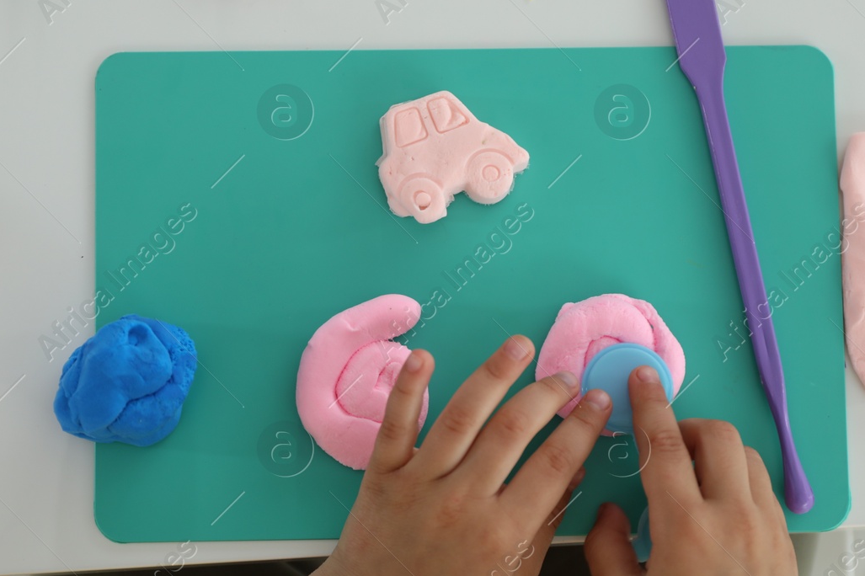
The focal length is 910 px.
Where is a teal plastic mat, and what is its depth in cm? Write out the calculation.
Location: (467, 269)
Opposite edges: (100, 279), (838, 225)
Size in pixels = sqrt((838 - 100)**2 + (279 - 225)**2) = 740 px
True size ~ 25.5 cm
Depth = focal length * true size / size in pixels = 910 * 25.5 / 740 = 31.4 cm
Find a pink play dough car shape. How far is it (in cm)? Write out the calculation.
Location: (444, 157)
Opposite edges: (384, 152), (528, 164)
Size in pixels = sqrt((528 - 384)**2 + (164 - 152)**2) = 144 px
True size ~ 4.9 cm
Depth = focal length * true size / size in pixels = 910 * 4.9 / 144 = 31.0 cm
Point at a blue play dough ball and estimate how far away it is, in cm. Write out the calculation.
Location: (127, 383)
Opposite edges: (62, 429), (191, 338)
Size in pixels = sqrt((191 - 62)**2 + (429 - 338)**2) = 158 px
True size ~ 5.0 cm
Depth = focal length * true size / size in pixels = 910 * 5.0 / 158 = 28.8 cm
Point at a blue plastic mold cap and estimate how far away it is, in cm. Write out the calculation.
Location: (617, 375)
Opposite edges: (606, 426), (642, 346)
Size in pixels = sqrt((642 - 606)**2 + (426 - 346)**2) = 88 px
True size ~ 2.8 cm
Depth = focal length * true size / size in pixels = 910 * 2.8 / 88 = 29.0 cm
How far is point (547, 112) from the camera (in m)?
0.316
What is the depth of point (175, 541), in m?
0.305
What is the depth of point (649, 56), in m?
0.318
